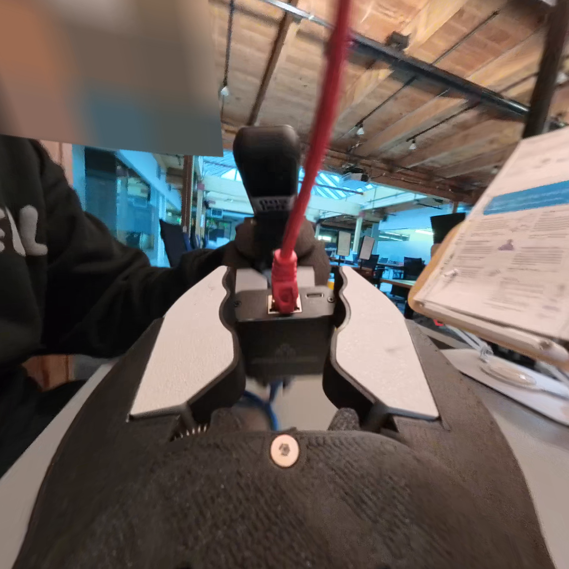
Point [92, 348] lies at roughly 32.7 cm from the camera.
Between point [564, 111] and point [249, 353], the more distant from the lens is point [564, 111].
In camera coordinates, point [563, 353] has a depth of 28.0 cm.
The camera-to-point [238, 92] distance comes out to 405.9 cm.
